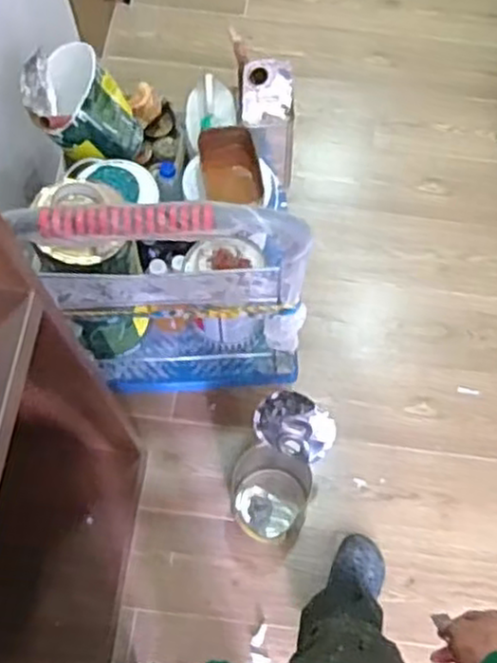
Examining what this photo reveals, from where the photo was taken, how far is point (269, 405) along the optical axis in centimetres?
127.9

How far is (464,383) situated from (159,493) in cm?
70.5

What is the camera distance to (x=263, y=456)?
1.30 m

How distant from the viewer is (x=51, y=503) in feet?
4.13

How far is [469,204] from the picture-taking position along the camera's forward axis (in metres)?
1.67

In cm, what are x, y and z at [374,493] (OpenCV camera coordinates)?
(26.4, 34.1, 144.9)

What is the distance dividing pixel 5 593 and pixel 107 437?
31.3 centimetres

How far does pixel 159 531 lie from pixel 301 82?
119.3cm

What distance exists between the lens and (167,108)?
152.3cm

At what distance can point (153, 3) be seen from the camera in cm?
192.6

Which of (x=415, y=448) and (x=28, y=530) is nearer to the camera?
(x=28, y=530)

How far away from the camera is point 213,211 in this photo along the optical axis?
2.702 feet

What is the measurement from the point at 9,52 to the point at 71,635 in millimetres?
1047

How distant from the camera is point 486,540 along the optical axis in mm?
1410

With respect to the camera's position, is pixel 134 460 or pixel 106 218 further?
pixel 134 460

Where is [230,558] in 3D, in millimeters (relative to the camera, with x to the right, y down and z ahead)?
(-33, 449, 1375)

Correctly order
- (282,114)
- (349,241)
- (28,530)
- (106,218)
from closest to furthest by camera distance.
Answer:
(106,218)
(28,530)
(282,114)
(349,241)

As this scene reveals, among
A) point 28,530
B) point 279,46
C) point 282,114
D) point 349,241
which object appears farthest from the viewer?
point 279,46

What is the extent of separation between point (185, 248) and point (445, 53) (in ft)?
3.20

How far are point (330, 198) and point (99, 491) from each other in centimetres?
84.5

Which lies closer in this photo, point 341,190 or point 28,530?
point 28,530

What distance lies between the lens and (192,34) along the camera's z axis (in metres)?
1.89

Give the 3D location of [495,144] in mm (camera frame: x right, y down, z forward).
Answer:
(600, -449, 1702)
